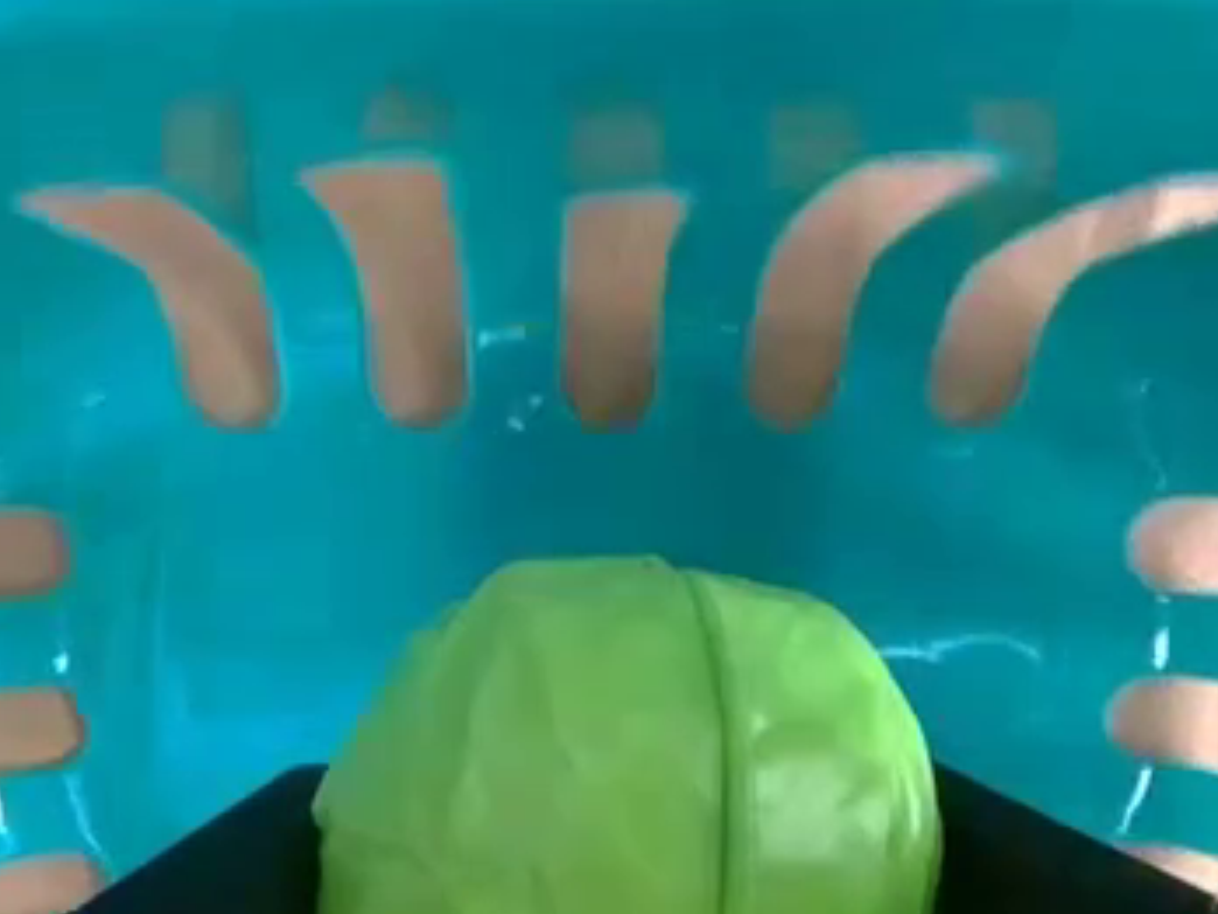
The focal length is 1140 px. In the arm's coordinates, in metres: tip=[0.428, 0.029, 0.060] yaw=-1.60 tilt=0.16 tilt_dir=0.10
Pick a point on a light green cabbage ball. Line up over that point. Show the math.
Light green cabbage ball: at (628, 856)
Going straight down, the gripper lands at: (630, 811)
Offset right in the picture ~ -0.002 m
Offset up in the picture ~ 0.008 m (measured parallel to the ground, though from here the point appears below the landing spot)
Picture right, in the arm's axes = (cos(yaw), sin(yaw)) = (cos(-1.60), sin(-1.60)) = (-0.029, -1.000)
Picture up, in the arm's axes = (-sin(yaw), cos(yaw)) = (1.000, -0.029)
Move = offset right * picture right + offset up * picture up = -0.002 * (-0.029, -1.000) + 0.008 * (1.000, -0.029) = (0.008, 0.002) m
Goal = tip + move = (0.428, 0.029) + (0.008, 0.002) = (0.436, 0.031) m
Length of the move = sqrt(0.008**2 + 0.002**2) = 0.008 m
Lined up before moving (within 0.02 m)? 0.008 < 0.02, so yes
